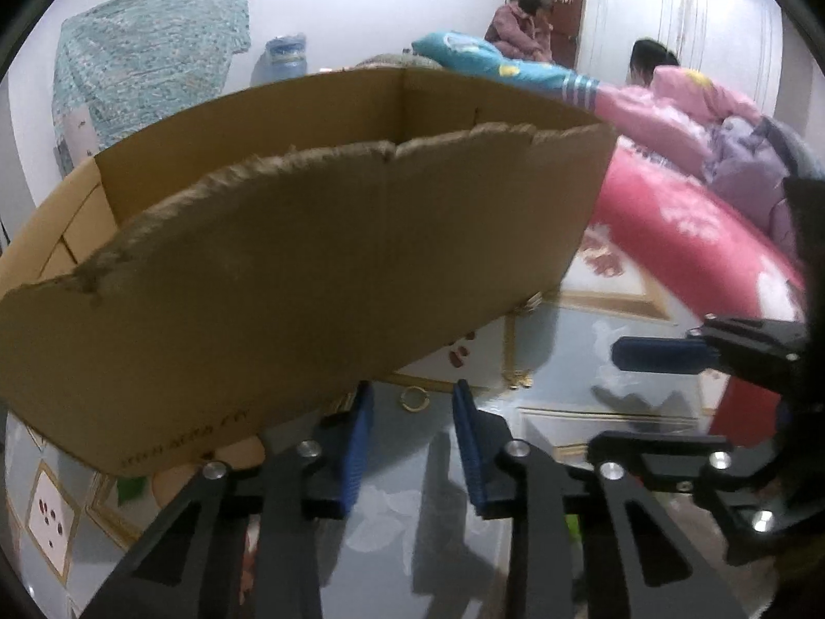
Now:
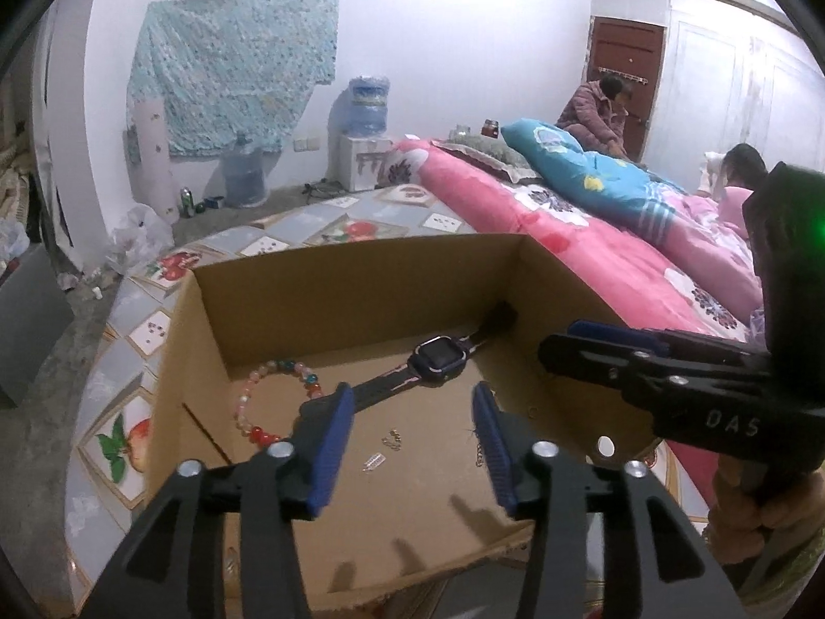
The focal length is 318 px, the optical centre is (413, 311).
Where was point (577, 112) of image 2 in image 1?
[499, 31]
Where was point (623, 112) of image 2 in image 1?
[547, 26]
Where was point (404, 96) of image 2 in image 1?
[322, 48]
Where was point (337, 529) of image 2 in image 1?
hidden
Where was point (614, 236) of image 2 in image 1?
hidden
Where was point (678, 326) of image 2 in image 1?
[614, 157]
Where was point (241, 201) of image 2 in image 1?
hidden
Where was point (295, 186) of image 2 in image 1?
hidden
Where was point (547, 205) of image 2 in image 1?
hidden
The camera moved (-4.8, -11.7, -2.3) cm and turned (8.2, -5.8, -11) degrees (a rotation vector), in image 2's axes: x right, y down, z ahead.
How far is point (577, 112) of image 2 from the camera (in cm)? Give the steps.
In image 1: (499, 31)
Lens distortion: too large to triangulate
Depth ≈ 130.9 cm
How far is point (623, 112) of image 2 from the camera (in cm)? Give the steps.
In image 1: (547, 26)
Lens distortion: too large to triangulate
Depth ≈ 129.2 cm
